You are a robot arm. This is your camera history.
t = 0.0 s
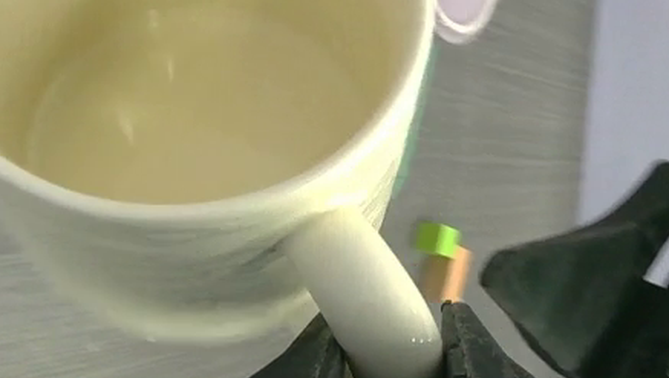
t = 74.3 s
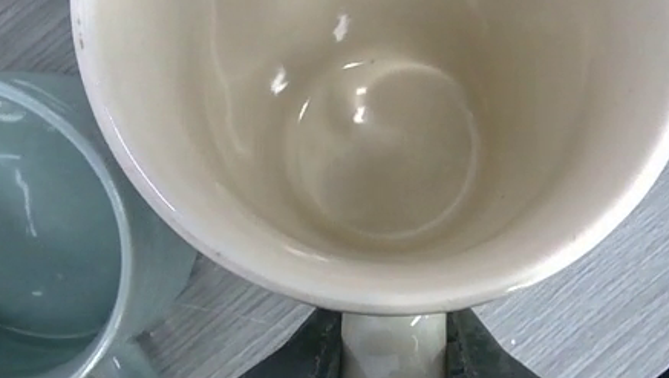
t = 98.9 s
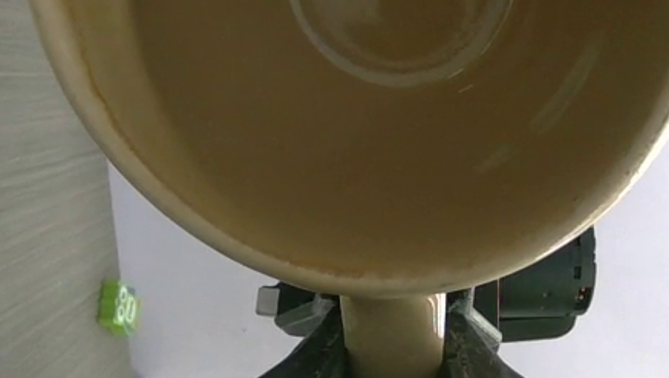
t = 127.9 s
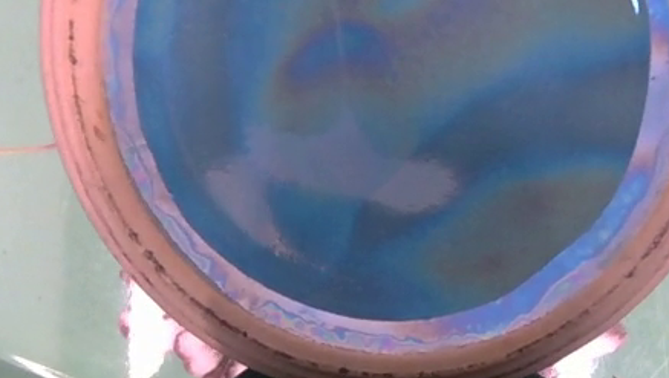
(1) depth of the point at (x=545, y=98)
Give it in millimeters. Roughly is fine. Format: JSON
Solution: {"estimate_mm": 85}
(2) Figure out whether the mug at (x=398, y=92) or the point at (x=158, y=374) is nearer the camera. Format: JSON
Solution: {"estimate": "mug at (x=398, y=92)"}
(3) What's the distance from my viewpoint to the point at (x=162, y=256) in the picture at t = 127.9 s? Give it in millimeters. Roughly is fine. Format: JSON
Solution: {"estimate_mm": 89}
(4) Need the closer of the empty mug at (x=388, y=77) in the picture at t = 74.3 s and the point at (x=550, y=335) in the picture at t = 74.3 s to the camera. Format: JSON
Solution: {"estimate": "empty mug at (x=388, y=77) in the picture at t = 74.3 s"}
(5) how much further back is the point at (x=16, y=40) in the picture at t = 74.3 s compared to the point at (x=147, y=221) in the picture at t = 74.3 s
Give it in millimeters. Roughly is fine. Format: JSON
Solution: {"estimate_mm": 64}
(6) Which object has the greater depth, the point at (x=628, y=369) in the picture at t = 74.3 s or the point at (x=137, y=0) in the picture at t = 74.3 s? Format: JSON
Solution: {"estimate": "point at (x=628, y=369) in the picture at t = 74.3 s"}
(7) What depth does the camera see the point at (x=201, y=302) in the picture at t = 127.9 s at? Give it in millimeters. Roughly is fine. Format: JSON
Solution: {"estimate_mm": 88}
